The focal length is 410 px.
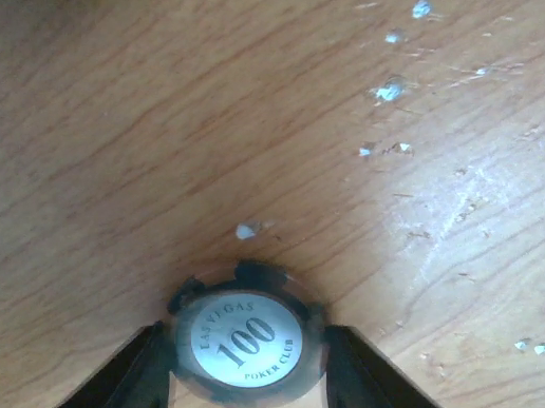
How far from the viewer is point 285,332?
8.6 centimetres

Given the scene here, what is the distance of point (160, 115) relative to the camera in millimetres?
84

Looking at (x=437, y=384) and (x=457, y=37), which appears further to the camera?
(x=437, y=384)

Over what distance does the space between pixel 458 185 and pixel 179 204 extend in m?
0.060

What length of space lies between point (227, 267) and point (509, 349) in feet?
0.232

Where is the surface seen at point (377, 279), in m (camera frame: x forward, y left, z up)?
(0.096, -0.024, -0.017)

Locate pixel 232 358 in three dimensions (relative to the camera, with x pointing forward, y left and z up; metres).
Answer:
(0.087, 0.008, -0.033)

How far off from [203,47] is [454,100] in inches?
1.98

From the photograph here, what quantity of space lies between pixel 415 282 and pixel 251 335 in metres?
0.039

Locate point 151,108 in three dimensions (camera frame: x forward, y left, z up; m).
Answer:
(0.083, 0.025, 0.020)

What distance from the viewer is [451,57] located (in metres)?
0.080

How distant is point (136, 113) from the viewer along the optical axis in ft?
0.274

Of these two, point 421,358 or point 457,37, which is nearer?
point 457,37

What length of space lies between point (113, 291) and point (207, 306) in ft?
0.090

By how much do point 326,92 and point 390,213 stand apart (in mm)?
29

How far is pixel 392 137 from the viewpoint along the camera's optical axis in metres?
0.085

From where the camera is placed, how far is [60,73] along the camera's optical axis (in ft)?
0.265

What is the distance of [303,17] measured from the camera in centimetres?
7.8

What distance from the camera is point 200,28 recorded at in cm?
7.8

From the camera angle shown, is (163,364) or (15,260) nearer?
(163,364)

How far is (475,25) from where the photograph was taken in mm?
79
